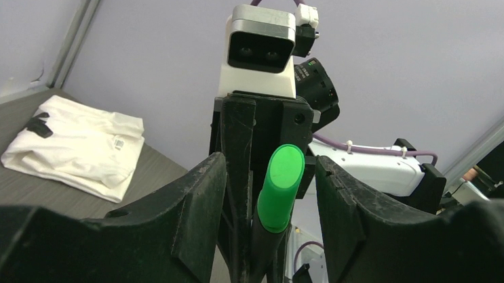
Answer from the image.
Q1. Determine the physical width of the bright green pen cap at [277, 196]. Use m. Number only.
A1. 0.014

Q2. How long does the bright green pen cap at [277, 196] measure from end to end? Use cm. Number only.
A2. 4.2

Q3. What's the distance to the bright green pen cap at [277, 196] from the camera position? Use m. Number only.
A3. 0.122

